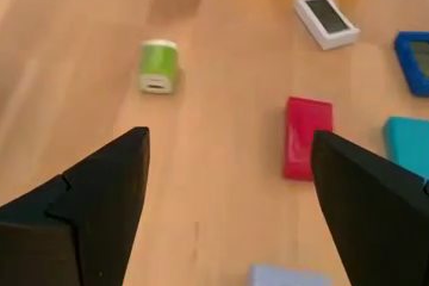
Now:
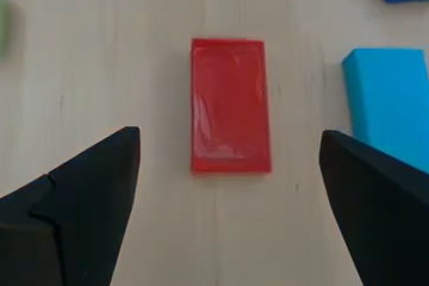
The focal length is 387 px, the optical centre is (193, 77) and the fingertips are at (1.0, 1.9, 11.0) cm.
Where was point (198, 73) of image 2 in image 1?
[291, 114]
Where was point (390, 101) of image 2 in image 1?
[414, 149]
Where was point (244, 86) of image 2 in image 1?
[320, 126]
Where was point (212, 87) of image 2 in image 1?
[299, 124]
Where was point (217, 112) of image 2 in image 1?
[302, 137]
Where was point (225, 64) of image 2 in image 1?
[308, 112]
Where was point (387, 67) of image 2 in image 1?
[412, 129]
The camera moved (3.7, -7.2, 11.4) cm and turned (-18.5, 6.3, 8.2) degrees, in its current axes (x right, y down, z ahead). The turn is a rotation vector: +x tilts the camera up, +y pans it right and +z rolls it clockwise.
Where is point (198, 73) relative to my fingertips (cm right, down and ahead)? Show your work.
In image 1: (291, 114)
Lens distortion: small
Without the rotation = (291, 114) rotated by (18.5, -6.3, -8.2) degrees = (244, -23)
Shift in y = -23 - 73 = -96 px
Pixels from centre = -23 - 77 = -100 px
Depth = (focal length * move down - pixels from centre * move ahead) / shift = (387 * (-7.2) - (-100) * 11.4) / (-96) = (-2786.4 - (-1140)) / (-96) = -1646.4 / (-96) = 17.2 cm
Right of the camera = (x - centre x) * depth / focal length = (198 - 193) * 17.2 / 387 = 0.2 cm
Down from the camera = (y - centre y) * depth / focal length = (73 - 77) * 17.2 / 387 = -0.2 cm
Offset = (right, down, depth) - fingertips = (0.2, -0.2, 17.2) - (1.0, 1.9, 11.0) = (-0.8, -2.1, 6.2) cm
Between the fingers? no
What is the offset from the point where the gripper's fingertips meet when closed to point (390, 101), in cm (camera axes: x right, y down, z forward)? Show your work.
In image 1: (414, 149)
Lens distortion: small
Without the rotation = (414, 149) rotated by (18.5, -6.3, -8.2) degrees = (360, -5)
Shift in y = -5 - 101 = -106 px
Pixels from centre = -5 - 77 = -82 px
Depth = (focal length * move down - pixels from centre * move ahead) / shift = (387 * (-7.2) - (-82) * 11.4) / (-106) = (-2786.4 - (-934.8)) / (-106) = -1851.6 / (-106) = 17.5 cm
Right of the camera = (x - centre x) * depth / focal length = (390 - 193) * 17.5 / 387 = 8.9 cm
Down from the camera = (y - centre y) * depth / focal length = (101 - 77) * 17.5 / 387 = 1.1 cm
Offset = (right, down, depth) - fingertips = (8.9, 1.1, 17.5) - (1.0, 1.9, 11.0) = (7.9, -0.8, 6.5) cm
Between the fingers? no
